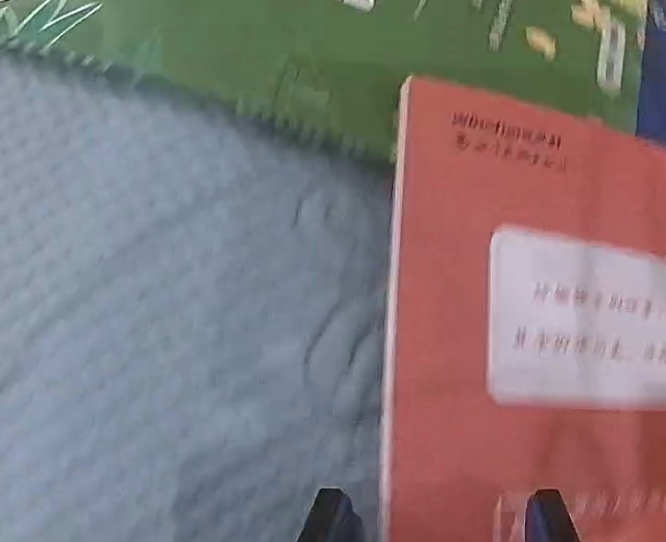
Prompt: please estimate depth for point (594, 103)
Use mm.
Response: Approximately 167 mm

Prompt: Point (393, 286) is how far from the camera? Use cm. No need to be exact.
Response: Approximately 13 cm

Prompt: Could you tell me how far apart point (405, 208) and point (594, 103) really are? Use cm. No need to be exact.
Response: Approximately 8 cm

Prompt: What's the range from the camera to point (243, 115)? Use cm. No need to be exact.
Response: Approximately 15 cm

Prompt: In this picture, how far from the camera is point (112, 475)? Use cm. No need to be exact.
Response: Approximately 11 cm

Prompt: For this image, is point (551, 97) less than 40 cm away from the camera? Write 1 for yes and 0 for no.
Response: 1

